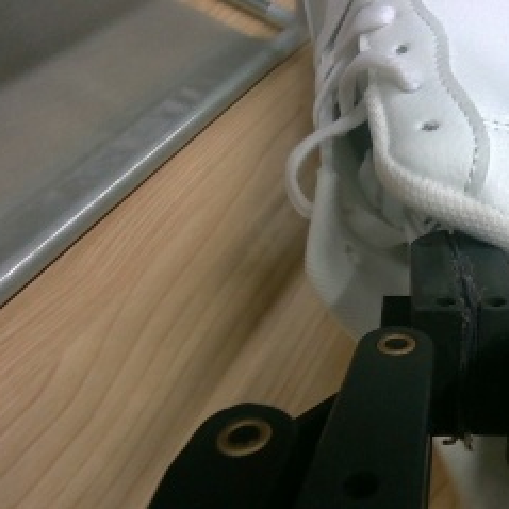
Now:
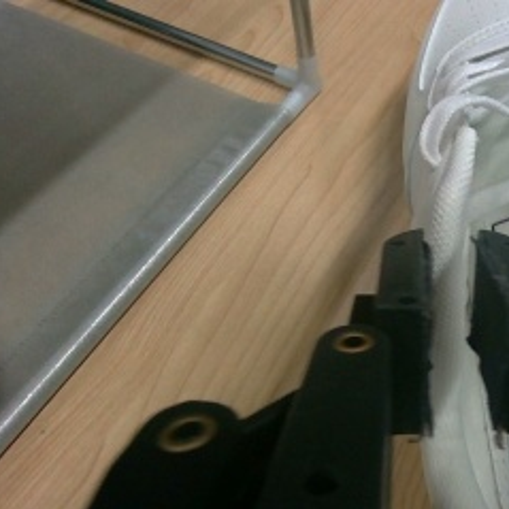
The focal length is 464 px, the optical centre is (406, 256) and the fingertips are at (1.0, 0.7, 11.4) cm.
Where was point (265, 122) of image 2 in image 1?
[255, 55]
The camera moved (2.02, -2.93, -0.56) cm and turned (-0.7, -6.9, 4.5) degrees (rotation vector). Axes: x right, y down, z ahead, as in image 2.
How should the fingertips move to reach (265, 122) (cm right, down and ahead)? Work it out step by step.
Match in image 1: (255, 55)
Lens distortion: small
Without the rotation = (255, 55) rotated by (0.7, 6.9, -4.5) degrees = (299, 65)
Parallax in y = 65 - 122 = -57 px
Pixels from centre = 65 - 256 = -191 px
Depth = (focal length · move down - pixels from centre · move ahead) / parallax = (464 · (-2.93) - (-191) · (-0.56)) / (-57) = (-1359.52 - 106.96) / (-57) = -1466.48 / (-57) = 25.7 cm
Right of the camera = (x - centre x) · depth / focal length = (265 - 406) · 25.7 / 464 = -7.8 cm
Down from the camera = (y - centre y) · depth / focal length = (122 - 256) · 25.7 / 464 = -7.4 cm
From the fingertips = (right, down, depth) - fingertips = (-7.8, -7.4, 25.7) - (1.0, 0.7, 11.4) = (-8.8, -8.1, 14.3) cm
If I closed now, would that point be between the fingertips? no
